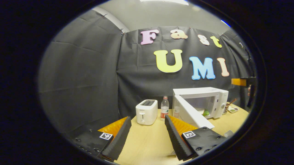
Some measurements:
How far away does the red cap located at (165, 97) sit from the point where this was shot, in centimeters? A rough figure will do.
55 centimeters, roughly.
Measure the straight-line distance from the red cap located at (165, 97) to point (172, 63). (in centimeters) A rough figure will do.
The distance is about 48 centimeters.
I want to know how far the white two-slot toaster located at (146, 112) is from the camera. (in centimeters) A rough figure will do.
Approximately 46 centimeters.
